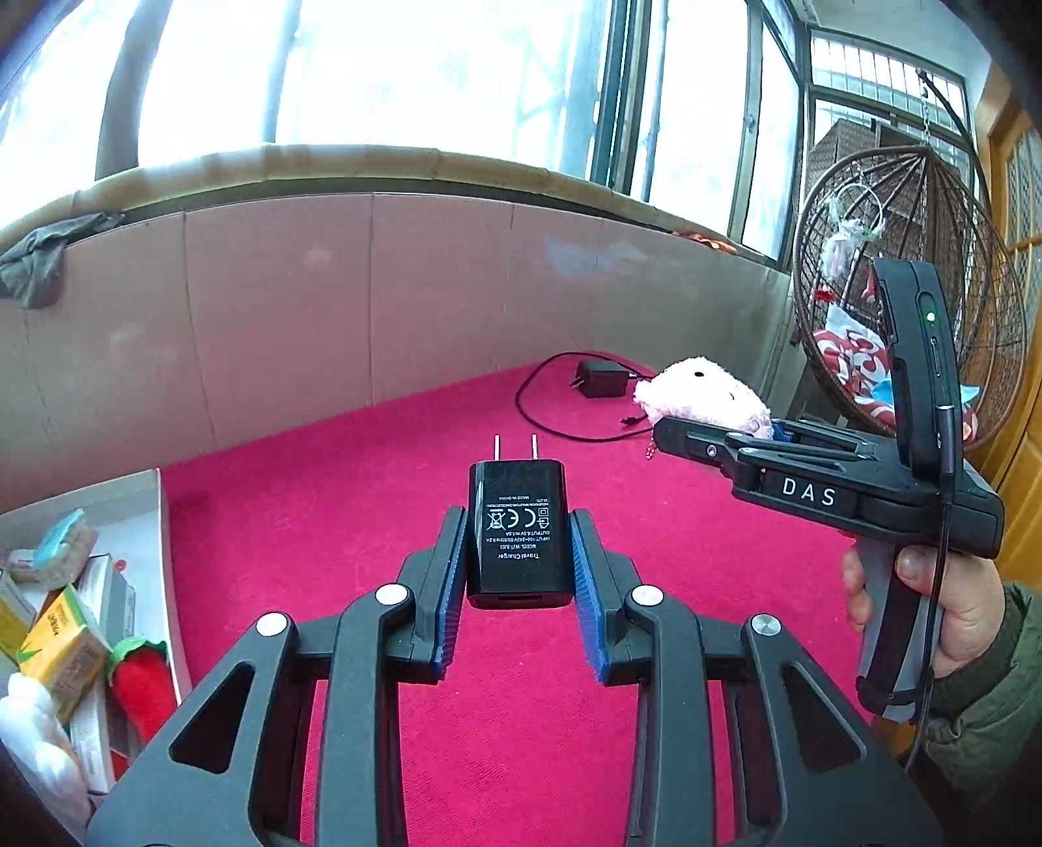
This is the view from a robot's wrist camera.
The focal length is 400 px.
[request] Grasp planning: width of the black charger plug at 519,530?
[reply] 28mm
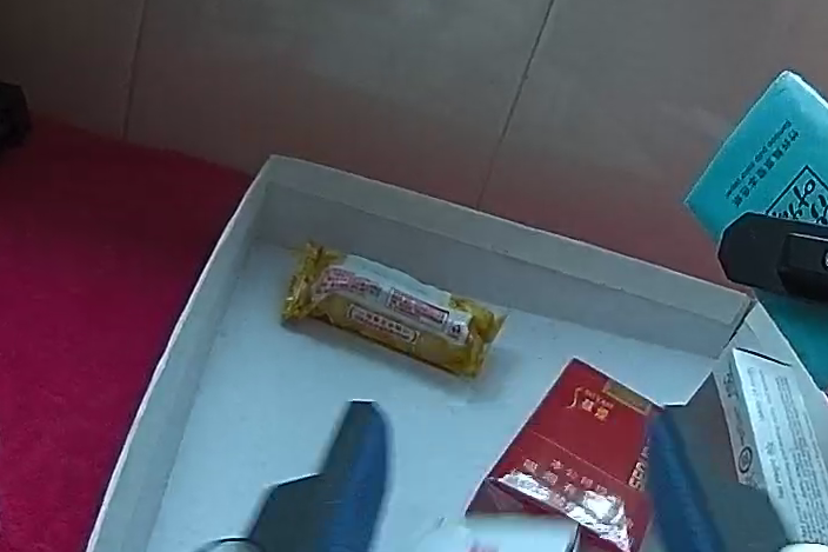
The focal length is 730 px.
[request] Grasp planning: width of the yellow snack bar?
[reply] 28mm
